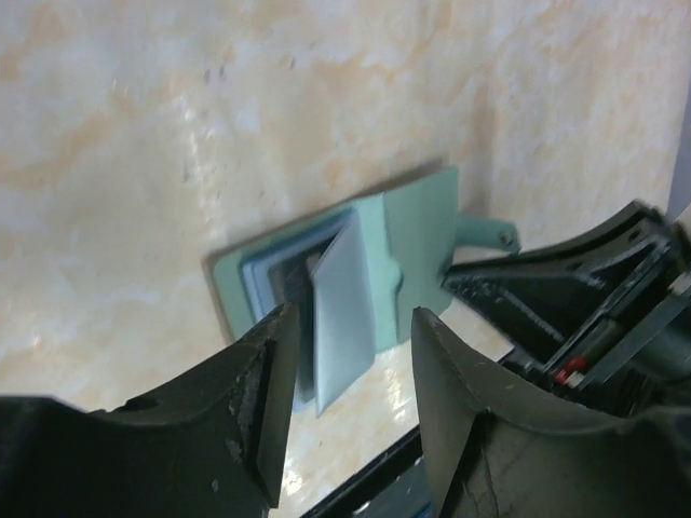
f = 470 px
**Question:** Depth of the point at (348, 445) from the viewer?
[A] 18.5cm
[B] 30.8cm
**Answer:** B

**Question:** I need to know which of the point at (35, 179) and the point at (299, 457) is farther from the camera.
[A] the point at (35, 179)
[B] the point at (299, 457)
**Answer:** B

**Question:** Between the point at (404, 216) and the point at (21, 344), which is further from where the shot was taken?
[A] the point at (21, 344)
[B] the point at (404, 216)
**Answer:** B

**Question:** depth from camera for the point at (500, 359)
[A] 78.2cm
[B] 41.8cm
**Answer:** B

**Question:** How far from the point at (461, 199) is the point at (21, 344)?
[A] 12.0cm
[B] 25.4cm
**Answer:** B

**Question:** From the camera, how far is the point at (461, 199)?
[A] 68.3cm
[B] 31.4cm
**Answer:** B

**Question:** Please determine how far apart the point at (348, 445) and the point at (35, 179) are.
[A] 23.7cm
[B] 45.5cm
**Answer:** A

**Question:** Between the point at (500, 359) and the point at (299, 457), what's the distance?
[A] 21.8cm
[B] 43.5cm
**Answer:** A

